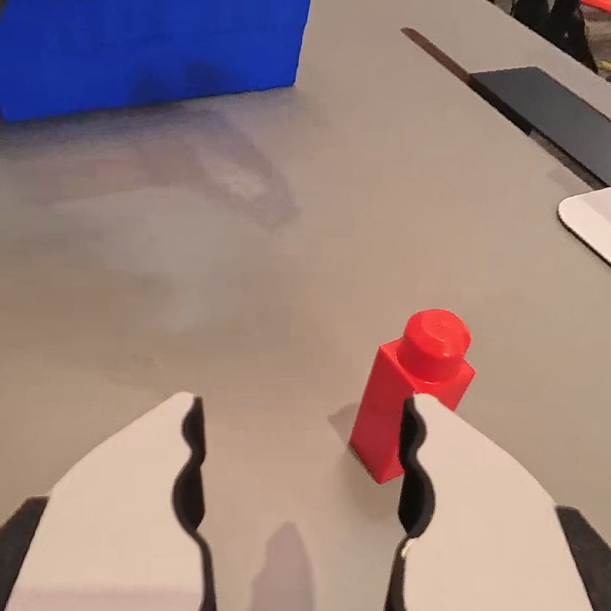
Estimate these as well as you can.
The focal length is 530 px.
Operator: I'd like the distance from the camera to the red plastic block at 387,395. Tell me briefly.
Robot: In camera coordinates, the red plastic block at 387,395 has a depth of 23.9 centimetres.
Operator: What's the distance to pixel 296,106 from the camera position? Tell me briefly.
Robot: The camera sees pixel 296,106 at a depth of 55.8 centimetres.
Operator: How far does the camera sit from pixel 436,599? Tell me briefly.
Robot: Pixel 436,599 is at a depth of 6.6 centimetres.
Operator: Please report the distance between the lens and pixel 377,362. Tell me briefly.
Robot: Relative to the camera, pixel 377,362 sits at a depth of 23.9 centimetres.
Operator: Of pixel 264,580 and pixel 429,244, which one is farther from the camera? Tell me briefly.
Robot: Comparing pixel 264,580 and pixel 429,244, the more distant object is pixel 429,244.
Operator: Out of pixel 471,356 and pixel 40,532, which is closer in? Tell me briefly.
Robot: In the comparison between pixel 471,356 and pixel 40,532, the closer to the camera is pixel 40,532.
